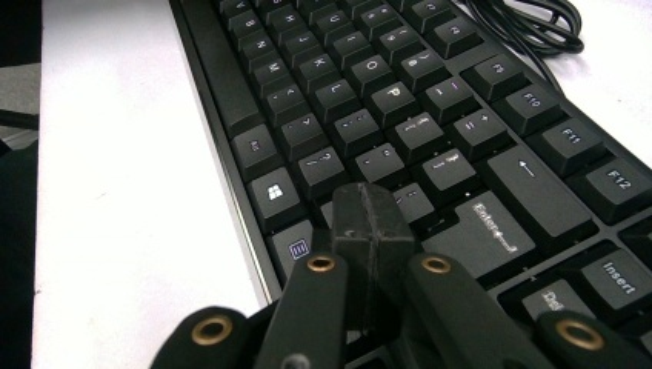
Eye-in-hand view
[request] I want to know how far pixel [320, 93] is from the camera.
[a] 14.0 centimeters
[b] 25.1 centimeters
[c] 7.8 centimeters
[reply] [a] 14.0 centimeters
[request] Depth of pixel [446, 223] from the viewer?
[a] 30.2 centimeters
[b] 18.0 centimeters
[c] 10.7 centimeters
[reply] [c] 10.7 centimeters
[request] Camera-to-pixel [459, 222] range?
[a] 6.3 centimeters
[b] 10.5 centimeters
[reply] [b] 10.5 centimeters
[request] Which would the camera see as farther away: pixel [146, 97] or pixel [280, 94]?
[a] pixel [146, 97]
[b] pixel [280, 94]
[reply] [a] pixel [146, 97]
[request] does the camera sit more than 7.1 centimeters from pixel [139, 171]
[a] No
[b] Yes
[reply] [b] Yes
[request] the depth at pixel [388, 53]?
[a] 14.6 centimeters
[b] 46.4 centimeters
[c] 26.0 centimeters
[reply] [a] 14.6 centimeters
